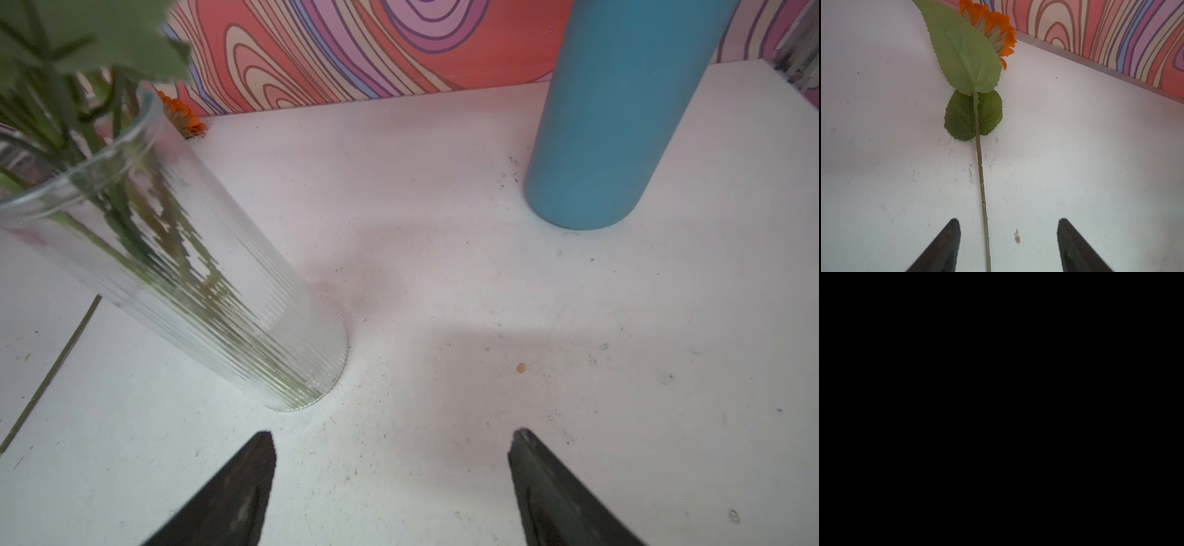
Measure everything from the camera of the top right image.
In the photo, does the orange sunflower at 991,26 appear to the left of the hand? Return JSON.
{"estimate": true}

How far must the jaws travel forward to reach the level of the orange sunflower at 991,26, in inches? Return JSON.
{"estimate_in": 5.6}

